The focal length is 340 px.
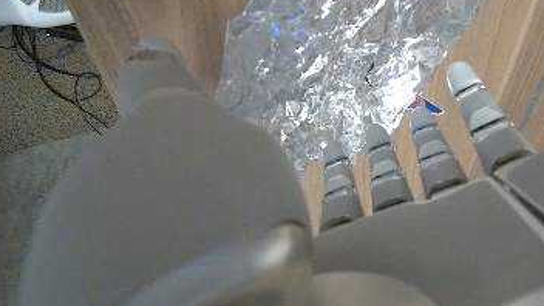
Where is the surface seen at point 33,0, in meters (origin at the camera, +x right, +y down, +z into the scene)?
(-0.411, -0.254, 0.703)

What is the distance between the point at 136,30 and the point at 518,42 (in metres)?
0.375

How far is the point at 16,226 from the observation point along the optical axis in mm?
1071

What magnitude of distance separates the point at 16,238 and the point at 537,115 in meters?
1.200

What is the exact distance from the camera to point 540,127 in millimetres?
473

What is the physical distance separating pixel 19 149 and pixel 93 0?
1.221m

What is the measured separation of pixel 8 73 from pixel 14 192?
0.301m

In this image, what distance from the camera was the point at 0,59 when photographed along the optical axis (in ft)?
3.505

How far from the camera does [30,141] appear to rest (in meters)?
1.240

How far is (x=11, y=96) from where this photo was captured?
1139mm

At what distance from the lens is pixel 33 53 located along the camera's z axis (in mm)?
1075

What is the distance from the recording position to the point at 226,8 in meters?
0.231

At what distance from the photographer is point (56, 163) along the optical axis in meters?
1.197

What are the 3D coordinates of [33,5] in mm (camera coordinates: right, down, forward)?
(-414, -249, 709)

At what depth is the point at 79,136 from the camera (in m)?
1.273

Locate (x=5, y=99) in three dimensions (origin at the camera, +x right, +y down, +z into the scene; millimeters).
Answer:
(-718, -147, 1141)
